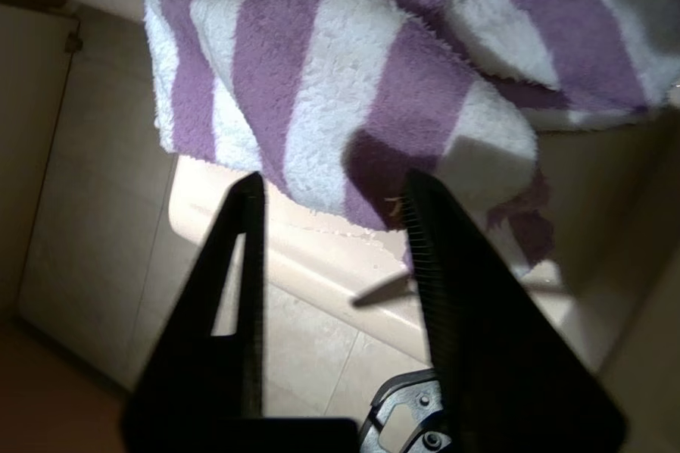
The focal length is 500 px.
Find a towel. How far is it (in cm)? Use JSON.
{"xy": [380, 67], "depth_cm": 15.6}
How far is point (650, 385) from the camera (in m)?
0.134
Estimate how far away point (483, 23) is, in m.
0.180
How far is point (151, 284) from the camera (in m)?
1.570
